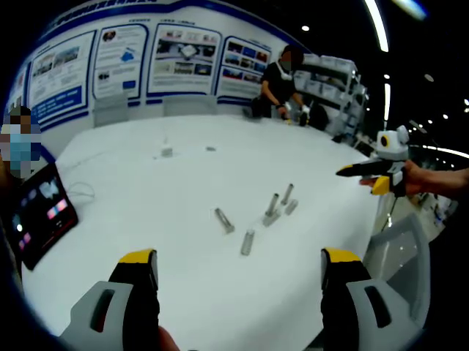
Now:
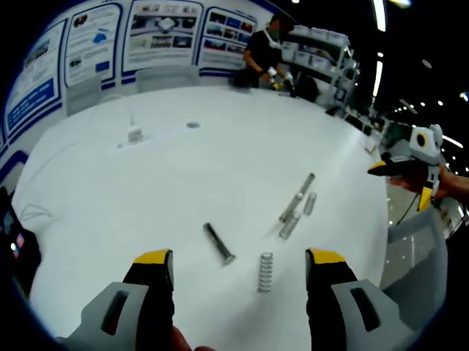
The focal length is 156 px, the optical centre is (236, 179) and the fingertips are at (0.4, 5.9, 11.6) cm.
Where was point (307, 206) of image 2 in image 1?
[288, 208]
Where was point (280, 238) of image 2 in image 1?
[263, 225]
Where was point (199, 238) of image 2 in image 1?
[209, 220]
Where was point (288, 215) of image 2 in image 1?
[270, 210]
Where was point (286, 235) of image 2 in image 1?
[267, 225]
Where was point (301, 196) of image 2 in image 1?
[283, 199]
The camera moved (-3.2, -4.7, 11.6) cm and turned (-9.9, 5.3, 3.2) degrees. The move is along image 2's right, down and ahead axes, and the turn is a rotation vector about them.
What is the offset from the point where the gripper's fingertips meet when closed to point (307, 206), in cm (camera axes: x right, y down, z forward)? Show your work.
Match in image 1: (288, 208)
Lens distortion: small
Without the rotation = (288, 208) rotated by (9.9, -5.3, -3.2) degrees = (272, 178)
Shift in x = 272 - 307 = -35 px
Pixels from centre = 272 - 236 = 36 px
Depth = (focal length * move right - pixels from centre * move ahead) / shift = (156 * (-3.2) - 36 * 11.6) / (-35) = (-499.2 - 417.6) / (-35) = -916.8 / (-35) = 26.2 cm
Right of the camera ~ 12.9 cm
Down from the camera ~ 5.0 cm
Offset = (right, down, depth) - fingertips = (12.9, 5.0, 26.2) - (0.4, 5.9, 11.6) = (12.5, -0.9, 14.6) cm
If I closed now, would that point be between the fingertips? no
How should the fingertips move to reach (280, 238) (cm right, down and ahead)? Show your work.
Match in image 1: (263, 225)
Lens distortion: small
Without the rotation = (263, 225) rotated by (9.9, -5.3, -3.2) degrees = (249, 195)
Shift in y = 195 - 238 = -43 px
Pixels from centre = 195 - 179 = 16 px
Depth = (focal length * move down - pixels from centre * move ahead) / shift = (156 * (-4.7) - 16 * 11.6) / (-43) = (-733.2 - 185.6) / (-43) = -918.8 / (-43) = 21.4 cm
Right of the camera ~ 6.5 cm
Down from the camera ~ 8.8 cm
Offset = (right, down, depth) - fingertips = (6.5, 8.8, 21.4) - (0.4, 5.9, 11.6) = (6.1, 2.9, 9.8) cm
If I closed now, would that point be between the fingertips? no
